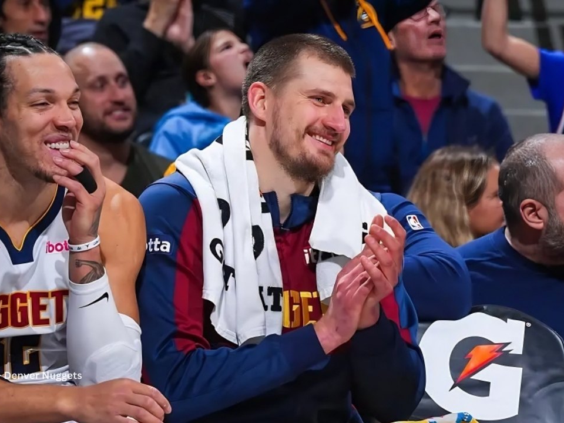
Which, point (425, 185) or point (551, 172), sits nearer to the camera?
point (551, 172)

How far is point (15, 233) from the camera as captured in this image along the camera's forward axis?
6388 millimetres

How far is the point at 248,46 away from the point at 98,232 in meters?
5.56

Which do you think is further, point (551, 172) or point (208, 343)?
point (551, 172)

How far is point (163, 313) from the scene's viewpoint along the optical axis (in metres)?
6.08

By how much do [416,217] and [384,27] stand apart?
2.33 meters

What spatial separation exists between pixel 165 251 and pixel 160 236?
0.06 m

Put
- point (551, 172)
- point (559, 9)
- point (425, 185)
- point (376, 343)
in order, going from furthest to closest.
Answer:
point (559, 9)
point (425, 185)
point (551, 172)
point (376, 343)

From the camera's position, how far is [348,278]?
19.2 feet

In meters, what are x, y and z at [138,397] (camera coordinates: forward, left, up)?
(5.63, 0.37, -0.48)

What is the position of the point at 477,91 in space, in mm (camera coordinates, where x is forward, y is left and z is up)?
(14809, -1321, 812)

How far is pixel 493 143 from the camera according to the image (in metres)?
11.7

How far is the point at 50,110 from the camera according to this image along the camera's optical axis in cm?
643

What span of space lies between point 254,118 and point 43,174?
2.51 ft

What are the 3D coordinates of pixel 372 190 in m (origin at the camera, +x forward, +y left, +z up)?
(10.09, -0.42, 0.10)

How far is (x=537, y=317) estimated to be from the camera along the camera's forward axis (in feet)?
24.6

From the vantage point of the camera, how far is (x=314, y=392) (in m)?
6.14

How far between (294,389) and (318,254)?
48 cm

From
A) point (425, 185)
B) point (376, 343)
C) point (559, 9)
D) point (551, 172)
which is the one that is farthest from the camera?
point (559, 9)

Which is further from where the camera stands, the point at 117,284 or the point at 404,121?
the point at 404,121

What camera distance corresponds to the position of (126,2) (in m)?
13.3

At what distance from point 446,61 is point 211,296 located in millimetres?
8870

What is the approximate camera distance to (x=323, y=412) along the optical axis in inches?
244
